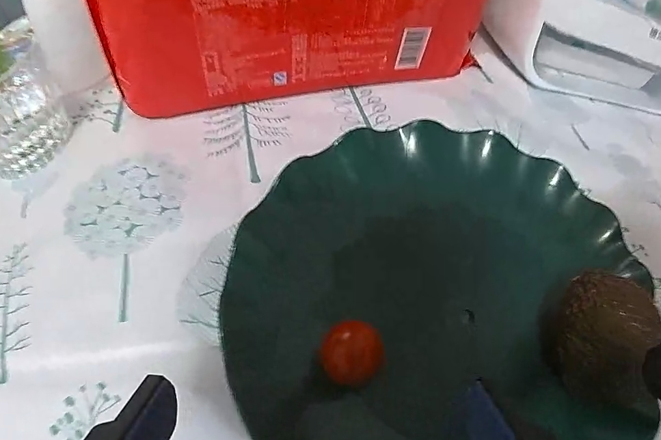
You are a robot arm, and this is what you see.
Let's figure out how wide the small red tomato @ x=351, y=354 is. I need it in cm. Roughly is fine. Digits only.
3
